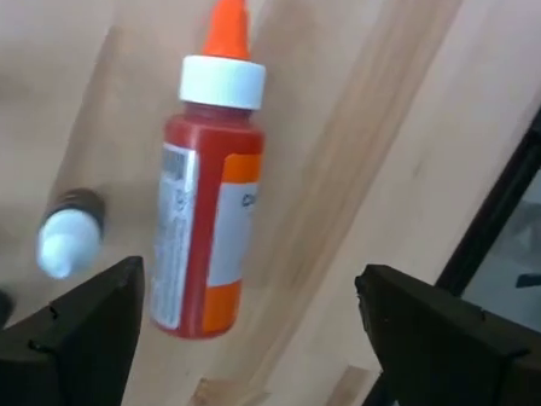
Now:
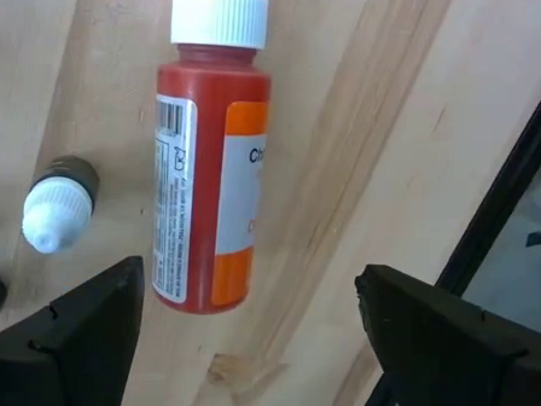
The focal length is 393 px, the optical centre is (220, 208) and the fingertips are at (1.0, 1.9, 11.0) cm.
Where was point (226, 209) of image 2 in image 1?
[219, 246]
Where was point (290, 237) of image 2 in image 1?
[276, 274]
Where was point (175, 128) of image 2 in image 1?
[178, 173]
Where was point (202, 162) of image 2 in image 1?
[200, 204]
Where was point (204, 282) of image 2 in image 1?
[196, 310]
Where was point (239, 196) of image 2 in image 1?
[231, 235]
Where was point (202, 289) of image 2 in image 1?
[193, 316]
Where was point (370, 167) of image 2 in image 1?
[353, 212]
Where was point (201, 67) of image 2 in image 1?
[203, 123]
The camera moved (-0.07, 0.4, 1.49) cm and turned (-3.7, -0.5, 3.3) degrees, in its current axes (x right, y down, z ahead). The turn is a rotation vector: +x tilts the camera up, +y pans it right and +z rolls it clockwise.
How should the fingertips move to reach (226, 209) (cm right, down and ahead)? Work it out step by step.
Same point in image 1: (219, 246)
Lens distortion: small, but the point shifts too little to triangulate reliably
Depth ≈ 11.5 cm
Right of the camera = (x - centre x) · depth / focal length = (226 - 220) · 11.5 / 393 = 0.2 cm
Down from the camera = (y - centre y) · depth / focal length = (209 - 208) · 11.5 / 393 = 0.0 cm
Offset = (right, down, depth) - fingertips = (0.2, 0.0, 11.5) - (1.0, 1.9, 11.0) = (-0.8, -1.9, 0.5) cm
Would the fingertips close on that exact spot? maybe
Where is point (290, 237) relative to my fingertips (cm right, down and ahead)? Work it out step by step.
Same point in image 1: (276, 274)
Lens distortion: small
Corrected for the turn = (276, 274) rotated by (3.7, 0.5, -3.3) degrees = (282, 245)
Disparity in x = 282 - 290 = -8 px, too small to triangulate
Depth ≈ 16.3 cm
Right of the camera = (x - centre x) · depth / focal length = (290 - 220) · 16.3 / 393 = 2.9 cm
Down from the camera = (y - centre y) · depth / focal length = (237 - 208) · 16.3 / 393 = 1.2 cm
Offset = (right, down, depth) - fingertips = (2.9, 1.2, 16.3) - (1.0, 1.9, 11.0) = (1.9, -0.7, 5.3) cm
Would the fingertips close on that exact spot? no
